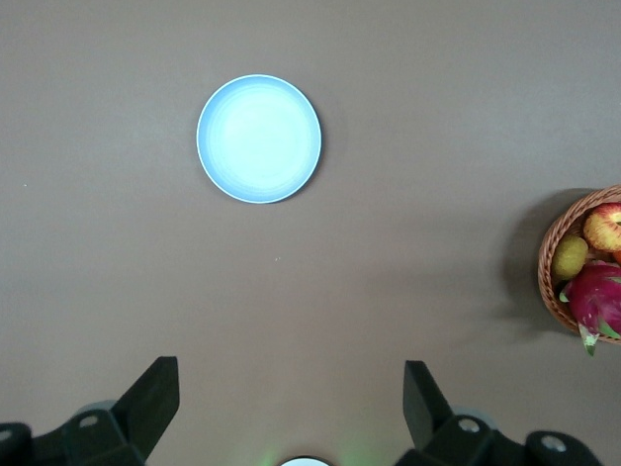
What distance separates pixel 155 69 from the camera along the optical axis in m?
0.622

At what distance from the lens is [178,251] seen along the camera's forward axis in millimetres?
667

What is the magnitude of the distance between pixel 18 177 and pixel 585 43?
3.115ft

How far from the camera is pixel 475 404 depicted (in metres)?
0.680

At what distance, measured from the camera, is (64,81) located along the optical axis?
2.075 feet

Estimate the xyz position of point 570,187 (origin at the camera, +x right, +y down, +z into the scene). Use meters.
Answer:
(0.423, -0.074, 0.615)

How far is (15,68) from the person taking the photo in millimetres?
634

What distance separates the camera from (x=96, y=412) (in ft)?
0.356

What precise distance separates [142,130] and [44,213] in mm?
232

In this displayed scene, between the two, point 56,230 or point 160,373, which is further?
point 56,230

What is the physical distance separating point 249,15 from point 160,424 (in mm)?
623

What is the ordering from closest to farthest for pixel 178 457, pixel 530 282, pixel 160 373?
pixel 160 373 < pixel 530 282 < pixel 178 457

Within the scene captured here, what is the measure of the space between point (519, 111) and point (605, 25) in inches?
6.69

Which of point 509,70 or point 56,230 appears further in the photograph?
point 56,230

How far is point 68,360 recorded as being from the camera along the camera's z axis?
0.709 m

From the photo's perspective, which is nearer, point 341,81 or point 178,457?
point 341,81

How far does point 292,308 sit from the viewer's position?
672mm

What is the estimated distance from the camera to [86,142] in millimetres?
646

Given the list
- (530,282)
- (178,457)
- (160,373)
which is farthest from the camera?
(178,457)

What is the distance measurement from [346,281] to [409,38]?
403 millimetres

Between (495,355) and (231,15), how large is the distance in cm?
72.0

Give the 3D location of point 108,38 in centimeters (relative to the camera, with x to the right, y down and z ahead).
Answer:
(-32.5, -31.3, 61.9)

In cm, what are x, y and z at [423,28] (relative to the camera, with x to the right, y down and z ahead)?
(17.6, -31.8, 59.2)
